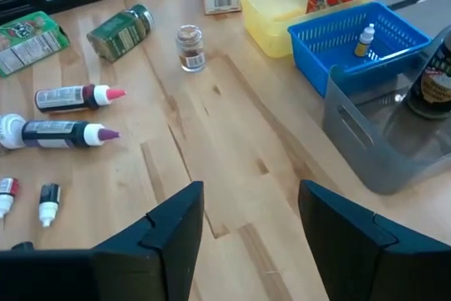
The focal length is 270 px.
If the two objects switched spots, which would shift right in the camera's view, the white cap at column 9, row 121 or the jar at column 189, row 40?
(a) the jar (b) the white cap

b

In a mirrored, selfie-style preview of this shot, which way from the jar is the white cap at column 9, row 121: left or right?
(a) right (b) left

a

